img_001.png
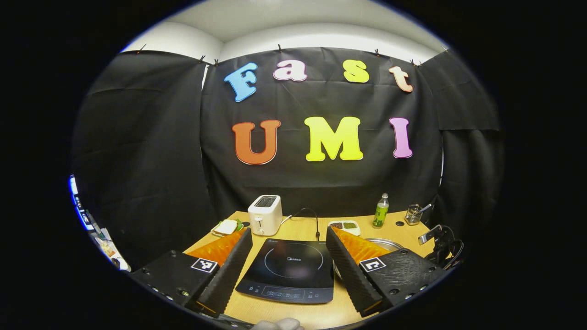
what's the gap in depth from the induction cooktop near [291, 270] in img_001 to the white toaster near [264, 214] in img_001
23.0 cm

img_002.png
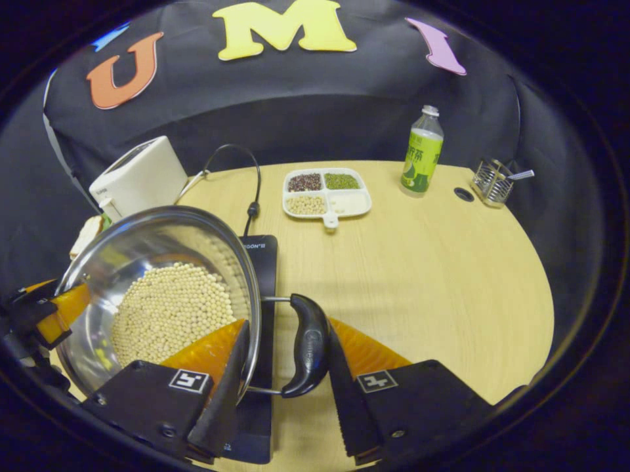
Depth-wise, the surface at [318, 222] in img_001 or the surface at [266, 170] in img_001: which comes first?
the surface at [318, 222] in img_001

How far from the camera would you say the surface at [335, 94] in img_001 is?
73.6 cm

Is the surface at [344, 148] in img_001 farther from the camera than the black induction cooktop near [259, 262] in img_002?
yep

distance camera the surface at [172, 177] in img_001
63.5 cm

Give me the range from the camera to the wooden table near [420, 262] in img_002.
28.9 cm

